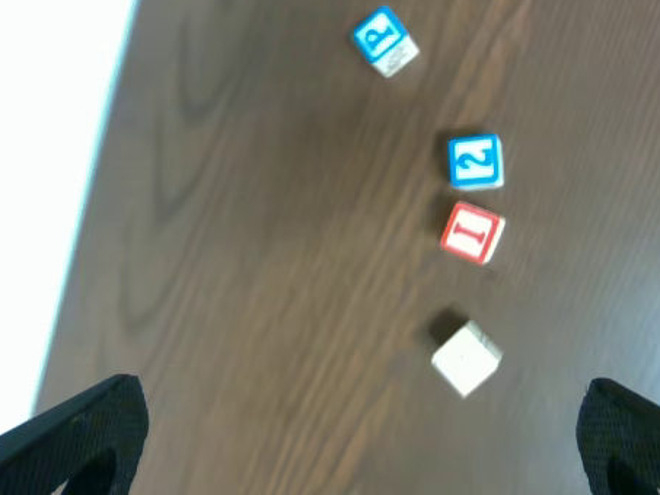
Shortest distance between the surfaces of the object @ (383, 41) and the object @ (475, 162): 7 cm
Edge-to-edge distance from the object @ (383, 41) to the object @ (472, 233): 11 cm
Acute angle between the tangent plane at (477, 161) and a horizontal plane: 1°
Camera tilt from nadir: 25°
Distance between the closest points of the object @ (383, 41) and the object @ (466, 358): 18 cm
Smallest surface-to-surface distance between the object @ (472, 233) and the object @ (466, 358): 4 cm
